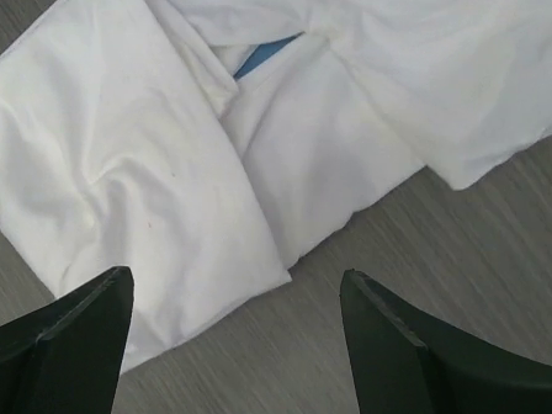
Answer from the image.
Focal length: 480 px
| farther item, the spot at pixel (375, 401) vs the spot at pixel (93, 197) | The spot at pixel (93, 197). |
| estimated 3D distance, the spot at pixel (129, 152) to the spot at pixel (407, 200) | 16.4 cm. |
| the spot at pixel (33, 387) range from camera | 7.8 cm. |
| camera range to the spot at pixel (407, 200) | 29.2 cm. |
| camera depth of the spot at pixel (319, 180) | 29.0 cm. |
